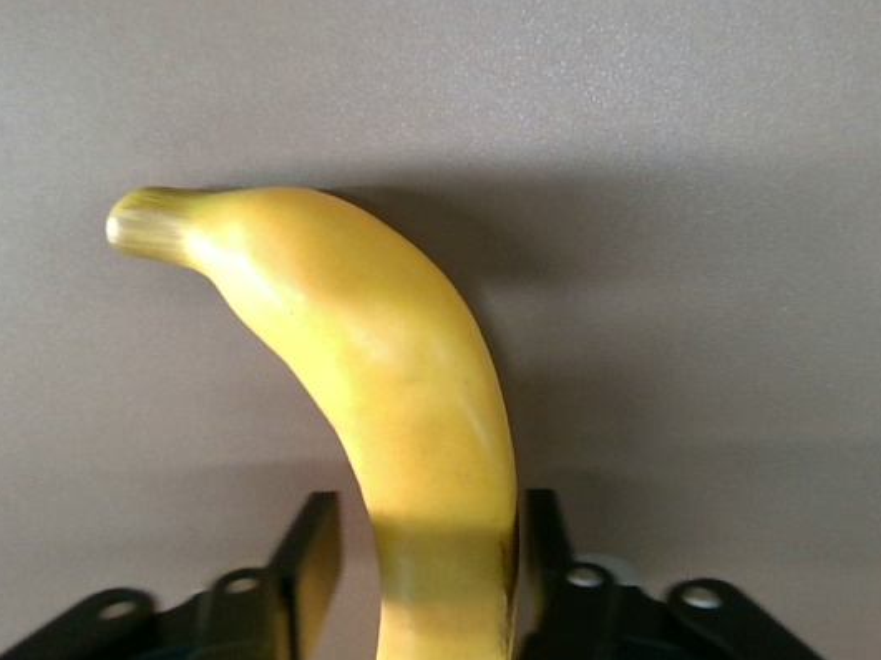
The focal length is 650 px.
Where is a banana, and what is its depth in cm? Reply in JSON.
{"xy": [365, 320], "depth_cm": 12.6}
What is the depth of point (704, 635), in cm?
9.8
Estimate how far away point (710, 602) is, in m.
0.104
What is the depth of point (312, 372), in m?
0.132
